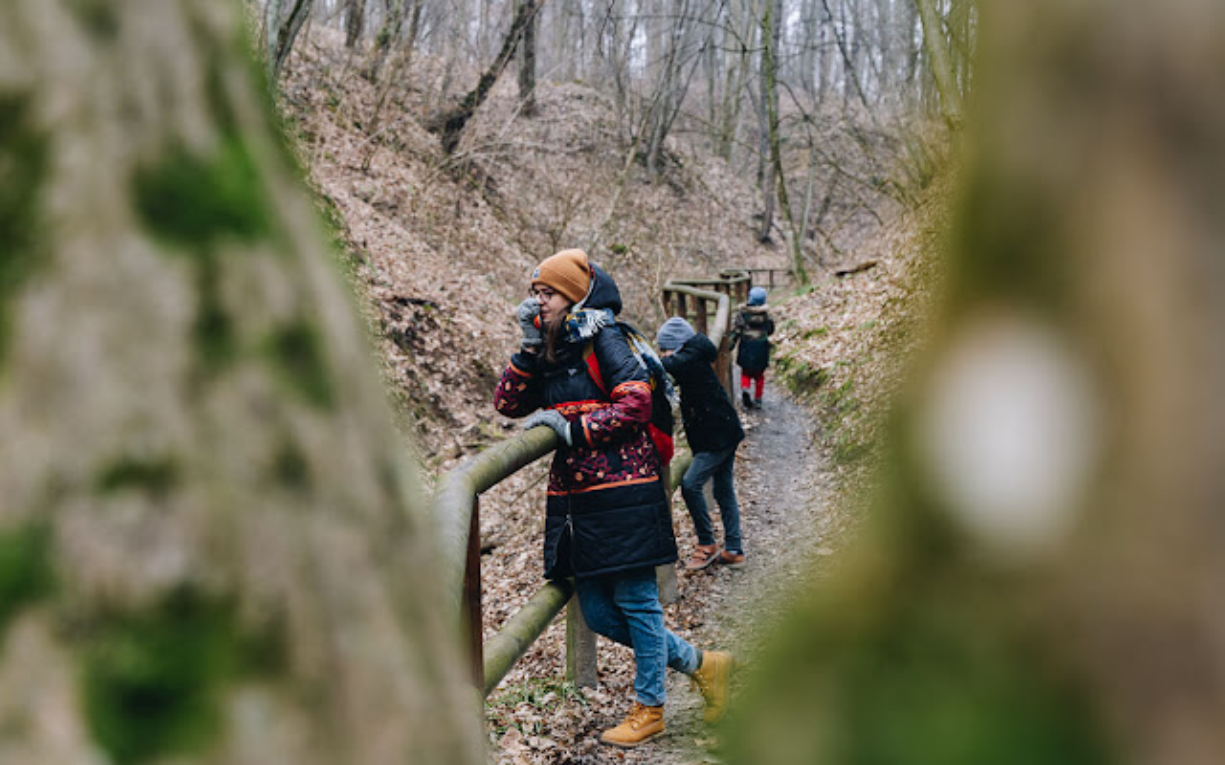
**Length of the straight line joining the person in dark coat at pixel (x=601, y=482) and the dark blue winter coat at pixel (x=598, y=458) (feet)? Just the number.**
0.3

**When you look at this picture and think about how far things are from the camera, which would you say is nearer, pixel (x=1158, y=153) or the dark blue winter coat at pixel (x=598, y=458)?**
pixel (x=1158, y=153)

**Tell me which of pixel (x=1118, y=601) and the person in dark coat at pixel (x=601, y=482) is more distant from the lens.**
person in dark coat at pixel (x=601, y=482)

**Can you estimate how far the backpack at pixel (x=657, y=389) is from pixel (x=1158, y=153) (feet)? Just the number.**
9.6

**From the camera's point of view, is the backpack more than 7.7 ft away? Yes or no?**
yes

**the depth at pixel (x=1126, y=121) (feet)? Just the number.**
4.1

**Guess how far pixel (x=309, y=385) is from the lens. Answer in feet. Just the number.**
4.6

